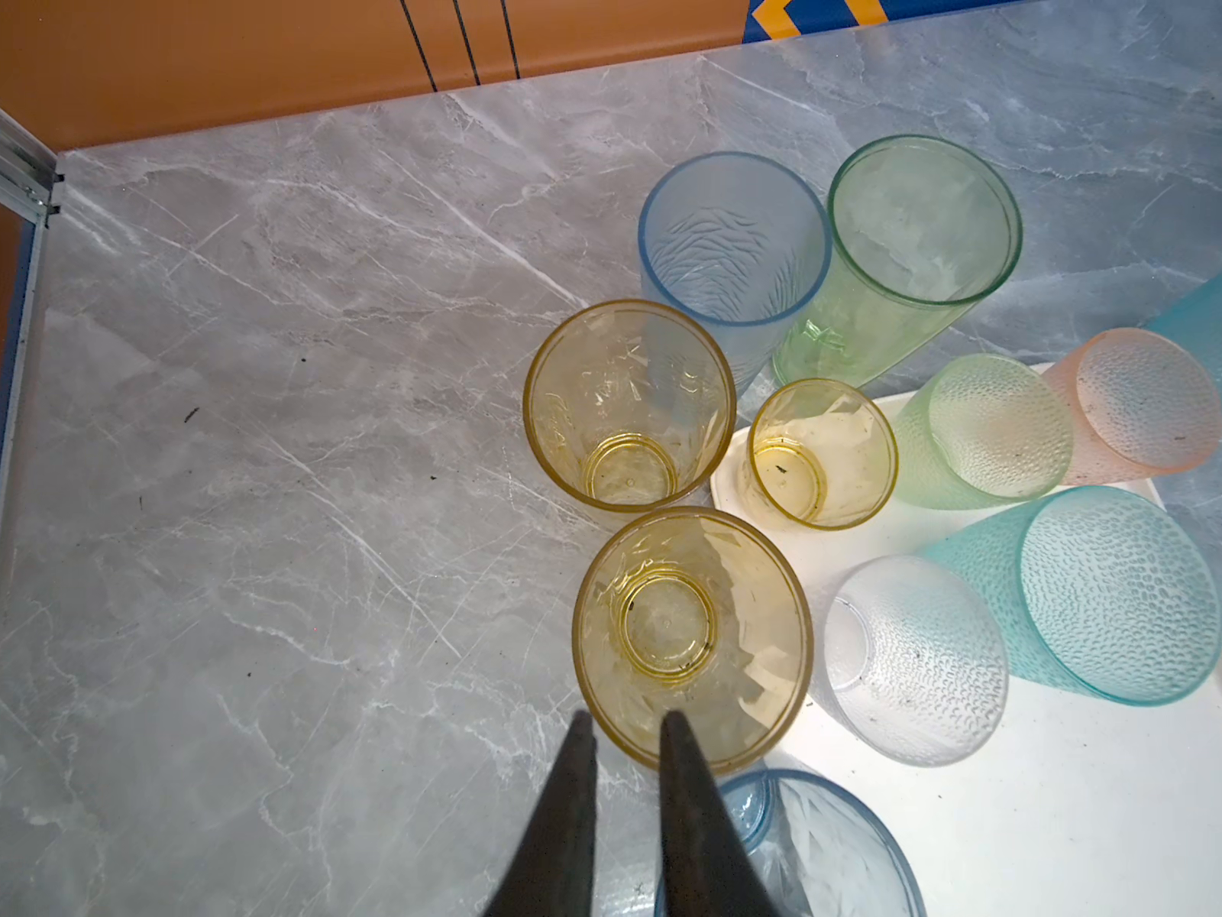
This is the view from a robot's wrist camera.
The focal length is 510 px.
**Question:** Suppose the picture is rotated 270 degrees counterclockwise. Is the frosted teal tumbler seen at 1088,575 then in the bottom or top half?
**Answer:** bottom

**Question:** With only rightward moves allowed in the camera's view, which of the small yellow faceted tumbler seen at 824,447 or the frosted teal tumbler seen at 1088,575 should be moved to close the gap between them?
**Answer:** the small yellow faceted tumbler

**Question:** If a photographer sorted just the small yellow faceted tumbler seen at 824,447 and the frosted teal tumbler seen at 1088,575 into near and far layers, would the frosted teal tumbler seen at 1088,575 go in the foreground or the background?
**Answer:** the foreground

